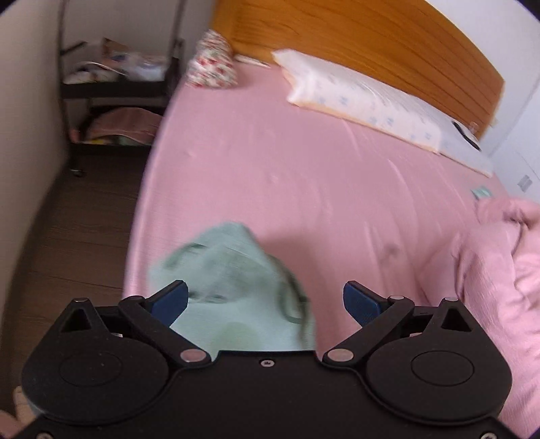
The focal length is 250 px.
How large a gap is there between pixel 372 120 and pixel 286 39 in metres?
0.43

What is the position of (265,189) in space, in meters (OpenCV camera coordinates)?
(0.000, -0.047, 0.372)

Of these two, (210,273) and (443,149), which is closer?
(210,273)

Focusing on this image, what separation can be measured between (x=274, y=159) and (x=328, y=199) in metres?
0.12

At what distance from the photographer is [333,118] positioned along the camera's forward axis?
0.62m

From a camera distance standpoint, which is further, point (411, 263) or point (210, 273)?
point (411, 263)

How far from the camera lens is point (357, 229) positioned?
0.38m

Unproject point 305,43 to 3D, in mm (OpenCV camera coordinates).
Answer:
(142, -640, 732)

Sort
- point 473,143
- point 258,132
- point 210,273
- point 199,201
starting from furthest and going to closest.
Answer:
point 473,143 → point 258,132 → point 199,201 → point 210,273

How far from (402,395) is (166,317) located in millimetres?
92

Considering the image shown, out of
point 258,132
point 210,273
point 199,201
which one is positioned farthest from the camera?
point 258,132

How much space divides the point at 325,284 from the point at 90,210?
78.6 centimetres

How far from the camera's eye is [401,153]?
24.66 inches

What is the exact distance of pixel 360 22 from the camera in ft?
2.18

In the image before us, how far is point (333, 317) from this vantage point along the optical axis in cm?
27.2

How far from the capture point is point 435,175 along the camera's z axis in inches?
24.64

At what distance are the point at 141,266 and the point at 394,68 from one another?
1075 millimetres

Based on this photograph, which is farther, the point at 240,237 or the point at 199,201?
the point at 199,201

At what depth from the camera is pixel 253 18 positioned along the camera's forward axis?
2.176 feet

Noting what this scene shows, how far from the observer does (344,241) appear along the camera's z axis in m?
0.35

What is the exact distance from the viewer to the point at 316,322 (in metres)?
0.26

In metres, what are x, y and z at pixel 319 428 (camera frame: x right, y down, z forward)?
(0.010, 0.039, 0.035)

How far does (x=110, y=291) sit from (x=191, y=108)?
1.707ft
